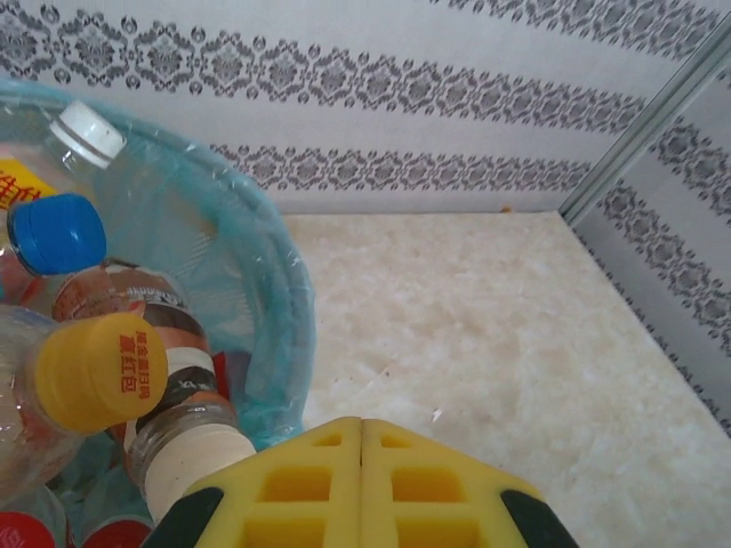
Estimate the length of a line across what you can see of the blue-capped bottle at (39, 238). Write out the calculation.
Real size ≈ 2.8 cm
Opposite edges: (21, 202), (57, 275)
Size in the image = √((57 − 21)² + (275 − 202)²) = 81 px
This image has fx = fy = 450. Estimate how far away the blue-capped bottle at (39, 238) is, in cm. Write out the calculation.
Distance from the camera = focal length × real size / size in the image = 450 × 2.8 / 81 = 15.6 cm
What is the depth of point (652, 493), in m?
0.54
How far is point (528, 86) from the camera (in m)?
0.62
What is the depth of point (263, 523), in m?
0.06
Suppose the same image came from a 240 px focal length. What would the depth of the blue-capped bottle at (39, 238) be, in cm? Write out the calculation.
Distance from the camera = focal length × real size / size in the image = 240 × 2.8 / 81 = 8.3 cm
